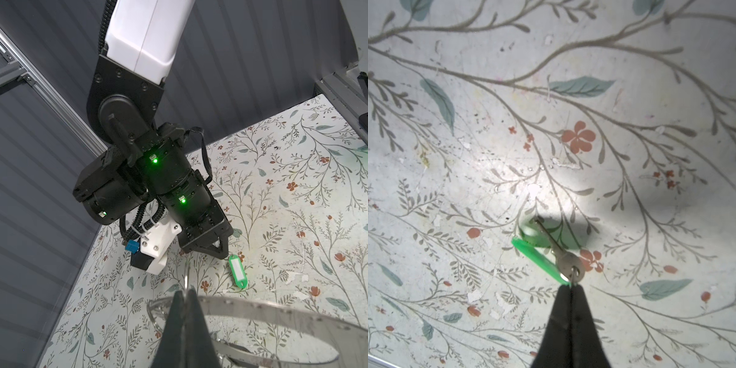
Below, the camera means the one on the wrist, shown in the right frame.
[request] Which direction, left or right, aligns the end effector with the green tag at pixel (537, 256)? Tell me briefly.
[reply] Looks like left.
